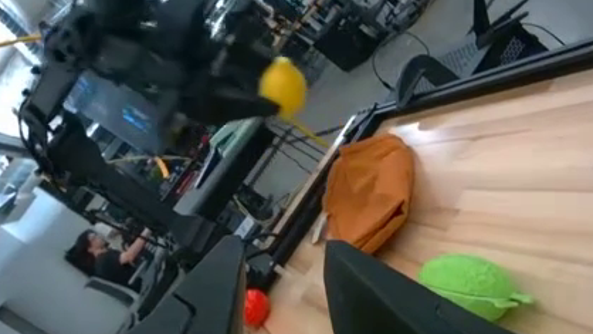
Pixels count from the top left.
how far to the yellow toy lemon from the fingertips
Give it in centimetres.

32.7

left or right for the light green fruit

right

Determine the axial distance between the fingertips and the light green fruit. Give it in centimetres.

18.6

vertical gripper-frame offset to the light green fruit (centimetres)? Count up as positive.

-12.4

